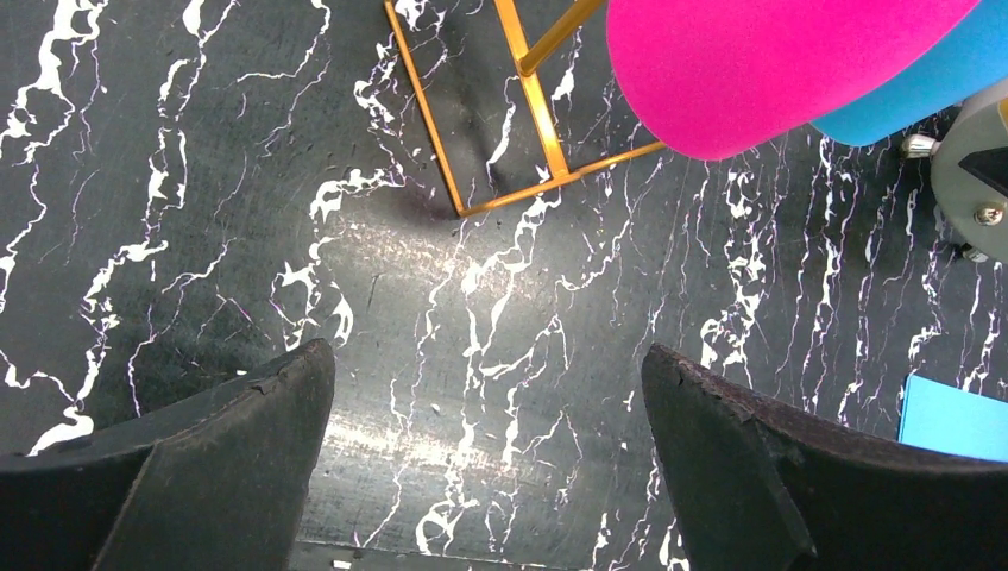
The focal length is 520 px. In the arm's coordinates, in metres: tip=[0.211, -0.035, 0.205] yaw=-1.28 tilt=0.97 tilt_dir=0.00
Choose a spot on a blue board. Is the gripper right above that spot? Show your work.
Blue board: at (964, 64)
Spot straight below the gripper: (372, 327)
Error right in the image ≈ 0.158 m
Error up in the image ≈ 0.095 m
Image right, in the arm's axes = (cos(yaw), sin(yaw)) = (cos(-1.28), sin(-1.28)) = (0.287, -0.958)
Image up, in the arm's axes = (-sin(yaw), cos(yaw)) = (0.958, 0.287)
Move = error right * image right + error up * image up = 0.158 * (0.287, -0.958) + 0.095 * (0.958, 0.287) = (0.136, -0.124) m
New position = tip + move = (0.211, -0.035) + (0.136, -0.124) = (0.347, -0.159) m
Distance to move = sqrt(0.136^2 + (-0.124)^2) = 0.184 m
Lined up (within 0.02 m)? 0.184 >= 0.02, so no
